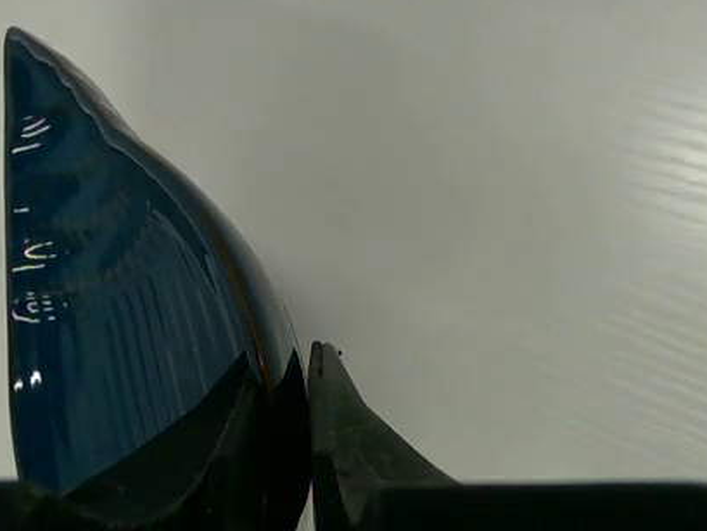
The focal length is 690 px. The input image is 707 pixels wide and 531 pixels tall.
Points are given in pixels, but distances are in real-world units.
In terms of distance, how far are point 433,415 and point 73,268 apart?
0.424 ft

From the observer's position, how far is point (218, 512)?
0.074 m

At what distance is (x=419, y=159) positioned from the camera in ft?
0.801

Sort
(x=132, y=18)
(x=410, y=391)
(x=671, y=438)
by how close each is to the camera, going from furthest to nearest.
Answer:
1. (x=132, y=18)
2. (x=410, y=391)
3. (x=671, y=438)

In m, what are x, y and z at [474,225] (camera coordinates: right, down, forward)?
(0.041, -0.014, 0.238)

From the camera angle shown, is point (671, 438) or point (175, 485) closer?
point (175, 485)

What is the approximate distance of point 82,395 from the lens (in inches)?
7.57

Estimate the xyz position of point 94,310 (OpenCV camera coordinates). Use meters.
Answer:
(-0.073, 0.013, 0.189)

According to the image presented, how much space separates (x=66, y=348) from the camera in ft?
0.634

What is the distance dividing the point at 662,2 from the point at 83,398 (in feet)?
0.708

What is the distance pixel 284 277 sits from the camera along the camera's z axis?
0.258 m

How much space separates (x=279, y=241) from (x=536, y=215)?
3.69 inches

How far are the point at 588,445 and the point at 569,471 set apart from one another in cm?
1.1

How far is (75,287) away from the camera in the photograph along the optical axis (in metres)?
0.190

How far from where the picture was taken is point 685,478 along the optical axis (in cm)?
21.6

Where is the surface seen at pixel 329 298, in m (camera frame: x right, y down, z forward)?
(-0.009, 0.012, 0.252)

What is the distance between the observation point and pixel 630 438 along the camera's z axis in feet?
0.725

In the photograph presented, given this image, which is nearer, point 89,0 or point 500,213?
point 500,213

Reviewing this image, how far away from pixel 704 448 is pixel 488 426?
6.6 centimetres

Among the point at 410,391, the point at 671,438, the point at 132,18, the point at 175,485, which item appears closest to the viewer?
the point at 175,485

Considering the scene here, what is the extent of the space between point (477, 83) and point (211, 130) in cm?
10.4

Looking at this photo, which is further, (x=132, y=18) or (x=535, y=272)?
(x=132, y=18)

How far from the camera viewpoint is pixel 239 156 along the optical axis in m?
0.265
